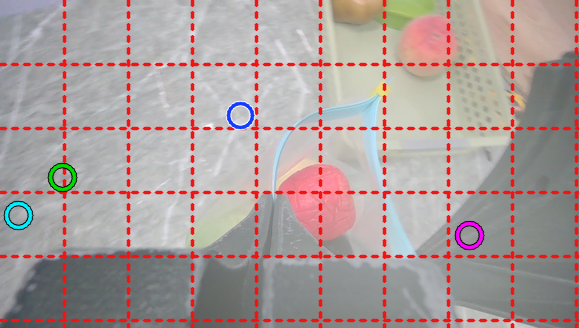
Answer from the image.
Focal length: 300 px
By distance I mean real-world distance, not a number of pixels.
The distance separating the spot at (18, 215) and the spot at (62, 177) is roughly 6.3 cm.
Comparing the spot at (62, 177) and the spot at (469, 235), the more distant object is the spot at (62, 177).
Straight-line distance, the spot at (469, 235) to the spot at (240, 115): 33.7 cm.
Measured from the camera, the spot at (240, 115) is 41.1 cm away.
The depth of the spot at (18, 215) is 35.5 cm.
